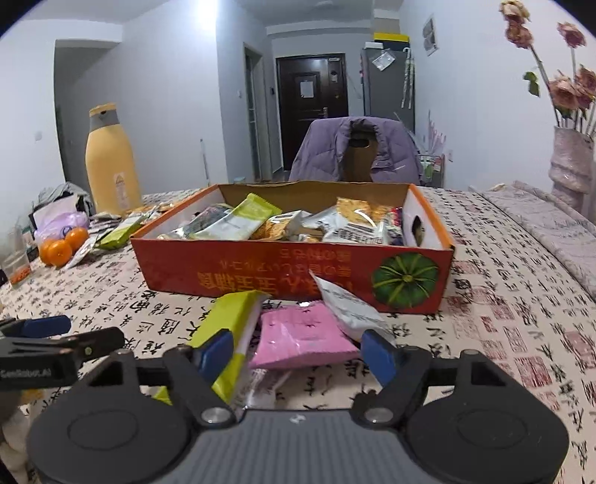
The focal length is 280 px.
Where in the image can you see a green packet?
(235,330)

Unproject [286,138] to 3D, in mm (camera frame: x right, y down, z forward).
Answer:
(-224, -2271, 4440)

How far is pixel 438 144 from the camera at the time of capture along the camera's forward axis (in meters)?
1.85

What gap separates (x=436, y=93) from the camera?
170.4cm

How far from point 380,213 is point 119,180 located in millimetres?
639

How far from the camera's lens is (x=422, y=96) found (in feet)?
6.84

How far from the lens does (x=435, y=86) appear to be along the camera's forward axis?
169.4 cm

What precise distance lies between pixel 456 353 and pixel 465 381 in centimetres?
16.0

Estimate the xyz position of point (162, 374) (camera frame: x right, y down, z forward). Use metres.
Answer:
(-0.046, 0.035, 0.079)

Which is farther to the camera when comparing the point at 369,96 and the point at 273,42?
the point at 273,42

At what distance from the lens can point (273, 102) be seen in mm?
3985

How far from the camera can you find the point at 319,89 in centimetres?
393.7

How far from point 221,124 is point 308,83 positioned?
239.9 cm

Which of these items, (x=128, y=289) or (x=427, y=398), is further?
(x=128, y=289)

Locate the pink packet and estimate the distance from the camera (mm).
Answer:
[304,335], 189 mm

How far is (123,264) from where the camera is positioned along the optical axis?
1.223ft

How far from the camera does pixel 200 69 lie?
216.1cm

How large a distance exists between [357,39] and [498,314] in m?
4.95

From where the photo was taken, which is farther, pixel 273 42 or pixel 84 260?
pixel 273 42
